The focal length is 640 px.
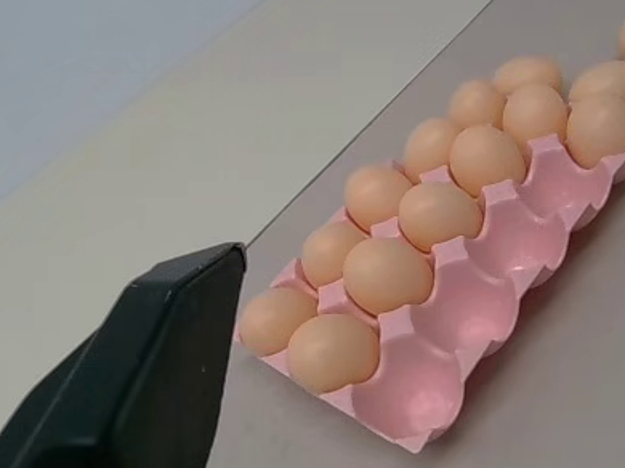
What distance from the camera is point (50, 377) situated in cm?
7.0

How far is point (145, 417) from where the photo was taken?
68 millimetres

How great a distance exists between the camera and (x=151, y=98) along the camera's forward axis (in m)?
0.75

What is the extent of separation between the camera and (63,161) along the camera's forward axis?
0.72 metres

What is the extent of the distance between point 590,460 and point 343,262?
14.9 cm

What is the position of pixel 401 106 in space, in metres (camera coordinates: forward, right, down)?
(0.491, 0.070, -0.100)

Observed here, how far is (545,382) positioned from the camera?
261 mm

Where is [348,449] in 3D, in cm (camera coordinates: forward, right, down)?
(28.1, 1.6, 9.6)

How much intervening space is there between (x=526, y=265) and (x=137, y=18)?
61.3cm

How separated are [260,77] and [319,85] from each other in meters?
0.10

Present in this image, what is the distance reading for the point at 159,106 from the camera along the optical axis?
0.72 metres

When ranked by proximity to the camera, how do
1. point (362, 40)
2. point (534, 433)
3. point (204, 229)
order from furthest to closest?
point (362, 40)
point (204, 229)
point (534, 433)

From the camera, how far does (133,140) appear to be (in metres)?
0.68

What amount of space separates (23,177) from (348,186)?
0.48m

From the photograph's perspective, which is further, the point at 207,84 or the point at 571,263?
the point at 207,84

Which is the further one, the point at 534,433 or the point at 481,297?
the point at 481,297

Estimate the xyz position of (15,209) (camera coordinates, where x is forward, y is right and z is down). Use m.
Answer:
(0.671, -0.296, -0.025)

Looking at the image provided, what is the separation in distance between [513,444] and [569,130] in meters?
0.17

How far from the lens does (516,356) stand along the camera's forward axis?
27.8 cm

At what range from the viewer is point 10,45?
68.2 centimetres

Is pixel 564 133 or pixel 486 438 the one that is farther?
pixel 564 133

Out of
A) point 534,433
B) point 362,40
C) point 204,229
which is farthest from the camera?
point 362,40

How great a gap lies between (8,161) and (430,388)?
0.58 m
